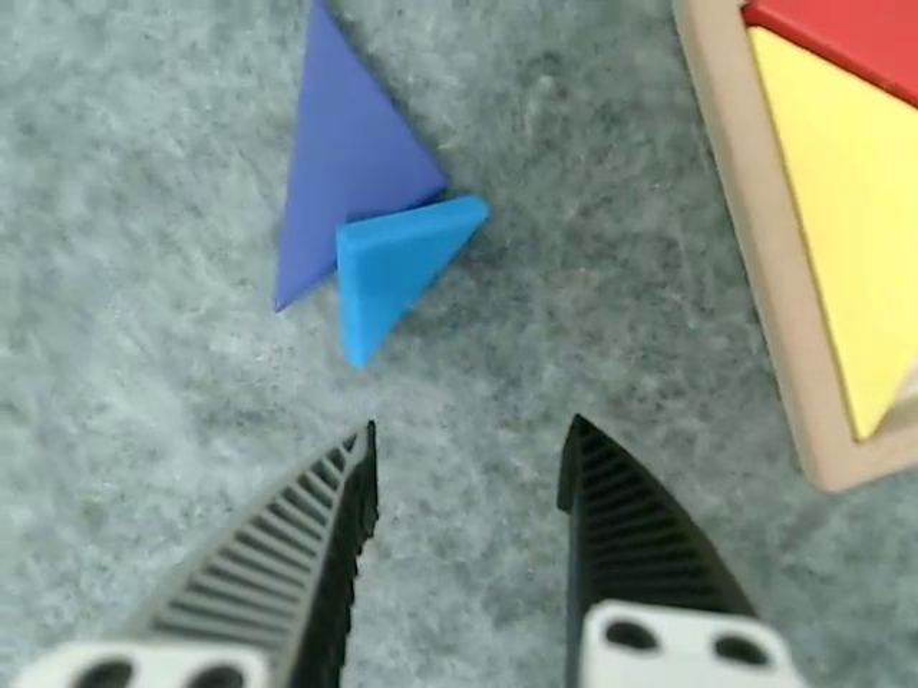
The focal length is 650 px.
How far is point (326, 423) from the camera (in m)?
0.161
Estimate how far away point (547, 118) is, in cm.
15.0
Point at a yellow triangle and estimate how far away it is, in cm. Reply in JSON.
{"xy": [849, 135], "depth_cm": 14.1}
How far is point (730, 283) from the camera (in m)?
0.156
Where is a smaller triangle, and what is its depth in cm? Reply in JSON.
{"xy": [393, 254], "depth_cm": 13.8}
